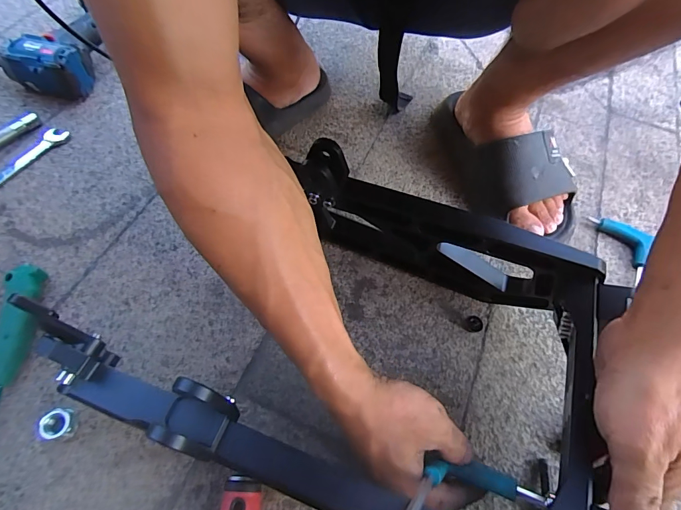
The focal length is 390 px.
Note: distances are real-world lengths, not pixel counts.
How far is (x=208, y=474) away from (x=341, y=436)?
0.383 ft

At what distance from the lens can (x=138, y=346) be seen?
36.7 cm

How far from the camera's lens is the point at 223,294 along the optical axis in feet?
1.31

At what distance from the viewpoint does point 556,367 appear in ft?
1.30

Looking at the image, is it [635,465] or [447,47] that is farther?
[447,47]

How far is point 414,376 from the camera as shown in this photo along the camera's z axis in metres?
0.38

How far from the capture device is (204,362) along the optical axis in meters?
0.37

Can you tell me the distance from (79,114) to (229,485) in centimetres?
49.4

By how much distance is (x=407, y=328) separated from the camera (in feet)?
1.32

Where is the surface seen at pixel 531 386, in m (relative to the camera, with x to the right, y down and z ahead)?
(0.184, 0.128, 0.383)

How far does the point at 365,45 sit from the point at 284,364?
524mm

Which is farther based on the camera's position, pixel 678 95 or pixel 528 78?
pixel 678 95

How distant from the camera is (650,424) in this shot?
0.21 m

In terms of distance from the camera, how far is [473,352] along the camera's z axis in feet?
1.30

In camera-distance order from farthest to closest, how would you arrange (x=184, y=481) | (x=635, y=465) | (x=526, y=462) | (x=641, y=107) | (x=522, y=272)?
(x=641, y=107) → (x=522, y=272) → (x=526, y=462) → (x=184, y=481) → (x=635, y=465)

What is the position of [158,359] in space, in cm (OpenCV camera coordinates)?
(-17.4, 10.0, 36.2)

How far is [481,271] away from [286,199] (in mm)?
226

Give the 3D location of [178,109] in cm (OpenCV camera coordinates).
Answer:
(-9.3, -8.3, 21.6)

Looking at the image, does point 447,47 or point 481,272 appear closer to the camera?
point 481,272

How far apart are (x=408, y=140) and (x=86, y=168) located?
0.41 m

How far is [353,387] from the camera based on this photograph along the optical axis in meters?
0.26

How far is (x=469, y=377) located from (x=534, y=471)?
0.297 ft

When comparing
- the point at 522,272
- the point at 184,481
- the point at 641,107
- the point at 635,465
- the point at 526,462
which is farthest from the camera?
the point at 641,107
